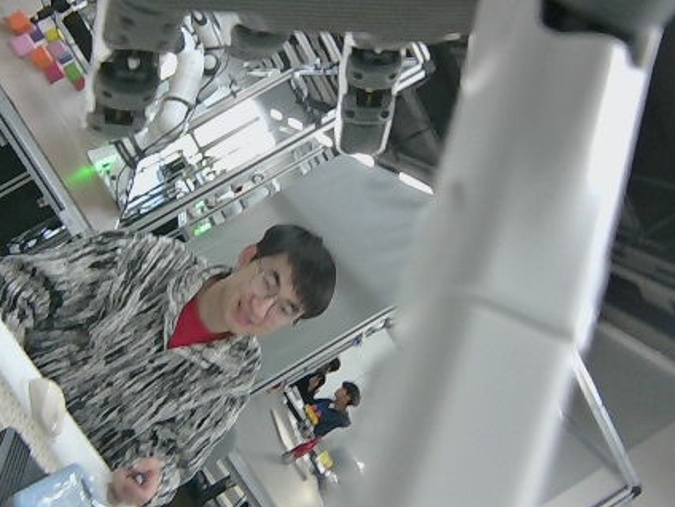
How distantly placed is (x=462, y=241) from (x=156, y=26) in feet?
0.287

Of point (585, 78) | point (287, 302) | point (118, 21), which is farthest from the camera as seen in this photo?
point (287, 302)

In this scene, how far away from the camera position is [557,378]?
0.088 meters

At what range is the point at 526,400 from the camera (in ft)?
0.275

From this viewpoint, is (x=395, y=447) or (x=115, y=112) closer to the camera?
(x=395, y=447)

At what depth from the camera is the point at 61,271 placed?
4.804 feet

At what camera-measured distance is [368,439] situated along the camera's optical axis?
0.092m

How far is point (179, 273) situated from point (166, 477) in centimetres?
40.6

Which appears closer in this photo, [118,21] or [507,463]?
[507,463]

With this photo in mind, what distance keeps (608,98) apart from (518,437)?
0.039 m

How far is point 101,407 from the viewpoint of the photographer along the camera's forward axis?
1.448 metres

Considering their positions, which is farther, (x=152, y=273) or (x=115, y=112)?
(x=152, y=273)

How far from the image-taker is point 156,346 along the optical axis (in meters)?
1.471

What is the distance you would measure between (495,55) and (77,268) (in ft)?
4.903

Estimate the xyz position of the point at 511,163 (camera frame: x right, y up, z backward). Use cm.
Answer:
(1.9, 1.0, -8.3)

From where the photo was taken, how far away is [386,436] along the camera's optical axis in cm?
9.0

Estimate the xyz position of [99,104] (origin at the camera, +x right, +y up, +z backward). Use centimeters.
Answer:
(-6.2, 3.9, -18.7)

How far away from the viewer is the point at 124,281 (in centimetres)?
146.9

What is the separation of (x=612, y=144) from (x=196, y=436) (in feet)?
4.966

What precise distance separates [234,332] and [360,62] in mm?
1297

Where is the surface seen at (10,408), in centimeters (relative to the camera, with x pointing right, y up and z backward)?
(-45.2, -21.5, -101.1)

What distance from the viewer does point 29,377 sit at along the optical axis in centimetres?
118.6

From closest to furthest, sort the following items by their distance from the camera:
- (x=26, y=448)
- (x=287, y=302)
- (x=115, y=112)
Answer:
(x=115, y=112), (x=26, y=448), (x=287, y=302)
